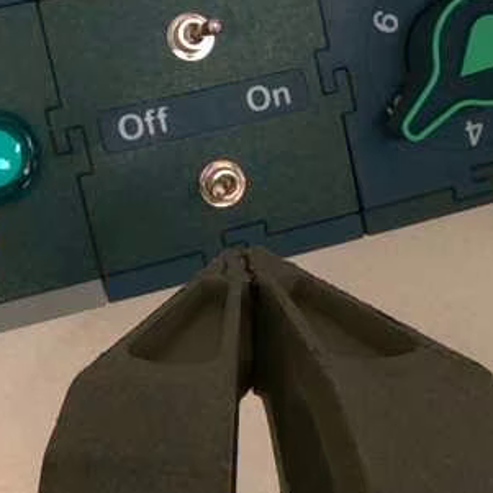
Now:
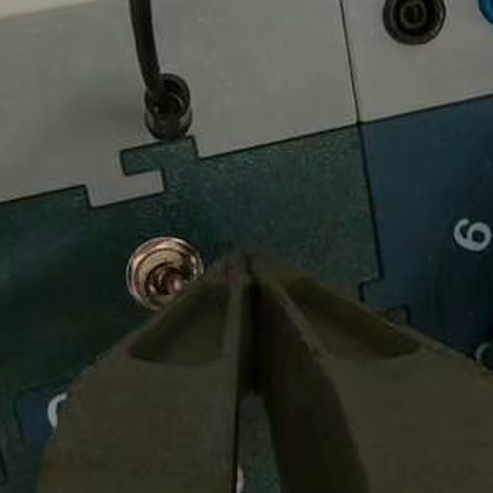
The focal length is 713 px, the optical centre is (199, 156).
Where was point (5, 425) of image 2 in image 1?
[93, 133]
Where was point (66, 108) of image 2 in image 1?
out of view
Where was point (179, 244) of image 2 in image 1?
[200, 16]
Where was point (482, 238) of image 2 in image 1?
[392, 24]
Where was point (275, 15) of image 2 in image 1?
out of view
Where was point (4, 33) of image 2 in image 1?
out of view
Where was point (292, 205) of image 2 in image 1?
out of view
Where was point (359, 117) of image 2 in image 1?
out of view
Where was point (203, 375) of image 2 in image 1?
on the gripper
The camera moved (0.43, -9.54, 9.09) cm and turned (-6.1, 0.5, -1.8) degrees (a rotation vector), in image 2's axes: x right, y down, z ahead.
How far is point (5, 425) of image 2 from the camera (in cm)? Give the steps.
Same point in image 1: (93, 133)
Lens distortion: small
With the camera's turn undone = (93, 133) rotated by (6.1, -0.5, 1.8) degrees = (88, 53)
Shift in y = 53 - 425 = -372 px
Pixels from centre = 53 - 156 = -103 px
Depth = (focal length * move down - pixels from centre * move ahead) / shift = (713 * (-9.54) - (-103) * 9.09) / (-372) = (-6802.02 - (-936.27)) / (-372) = -5865.75 / (-372) = 15.8 cm
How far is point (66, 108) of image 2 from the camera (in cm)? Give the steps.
Same point in image 1: out of view, so can't triangulate
Estimated depth: about 14.8 cm
